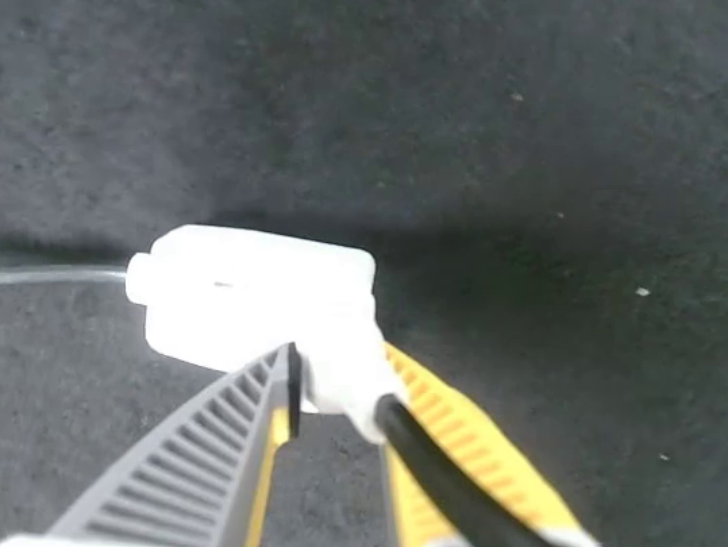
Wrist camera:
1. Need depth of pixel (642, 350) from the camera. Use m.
0.149 meters
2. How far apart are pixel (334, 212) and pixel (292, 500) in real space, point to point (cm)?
7.8 centimeters
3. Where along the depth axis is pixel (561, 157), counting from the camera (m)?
0.141 meters
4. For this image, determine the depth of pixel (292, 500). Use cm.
16.5 centimeters
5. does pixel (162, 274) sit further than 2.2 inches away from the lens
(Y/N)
Y
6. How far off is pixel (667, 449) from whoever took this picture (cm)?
15.4 centimeters
